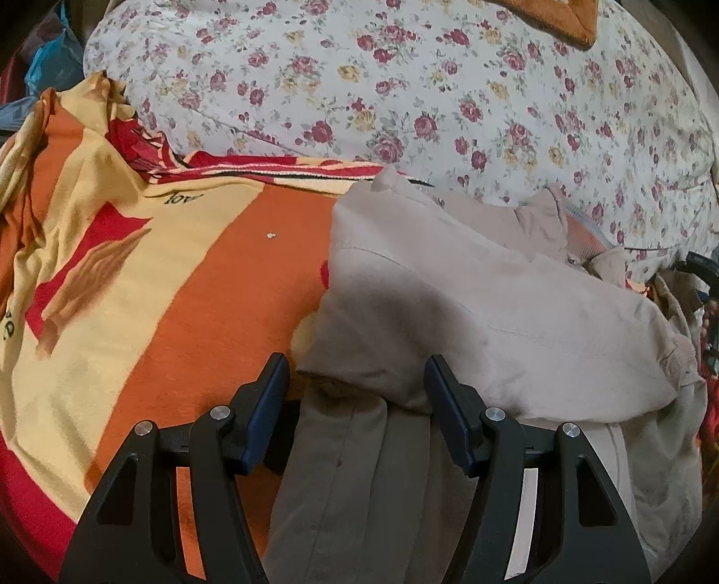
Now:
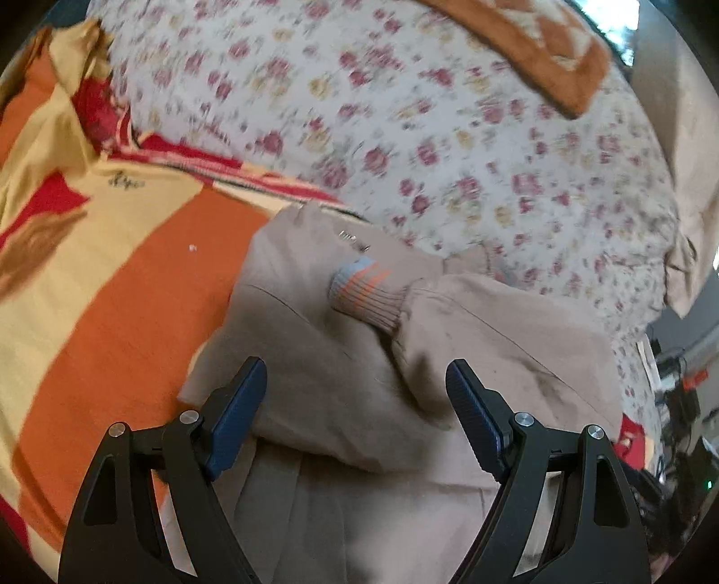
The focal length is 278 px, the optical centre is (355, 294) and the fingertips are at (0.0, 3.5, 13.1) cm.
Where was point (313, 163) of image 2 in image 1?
[367, 142]
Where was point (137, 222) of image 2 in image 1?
[207, 223]
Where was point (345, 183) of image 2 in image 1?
[402, 155]
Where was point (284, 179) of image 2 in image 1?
[342, 163]
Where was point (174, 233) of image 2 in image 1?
[248, 227]
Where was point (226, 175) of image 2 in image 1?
[284, 171]
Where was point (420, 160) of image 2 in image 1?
[466, 117]
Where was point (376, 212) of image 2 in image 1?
[439, 176]
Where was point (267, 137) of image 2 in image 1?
[314, 129]
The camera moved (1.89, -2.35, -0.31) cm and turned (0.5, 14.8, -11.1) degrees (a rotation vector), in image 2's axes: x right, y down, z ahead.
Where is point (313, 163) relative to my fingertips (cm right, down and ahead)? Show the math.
Same point in image 1: (367, 142)
Lens distortion: too large to triangulate
Depth by eye: about 26.5 cm
Right of the camera: about -4.4 cm
Down from the camera: about -13.7 cm
From the fingertips = (right, down, depth) - fingertips = (-4.4, -13.7, 26.5) - (0.0, 3.5, 13.1) = (-4.4, -17.2, 13.4) cm
Between the fingers? no
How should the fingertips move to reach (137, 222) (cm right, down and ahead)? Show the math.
Same point in image 1: (207, 223)
Lens distortion: too large to triangulate
Depth by eye: about 15.7 cm
Right of the camera: about -16.6 cm
Down from the camera: about -5.5 cm
From the fingertips = (right, down, depth) - fingertips = (-16.6, -5.5, 15.7) - (0.0, 3.5, 13.1) = (-16.6, -9.0, 2.6) cm
Between the fingers? no
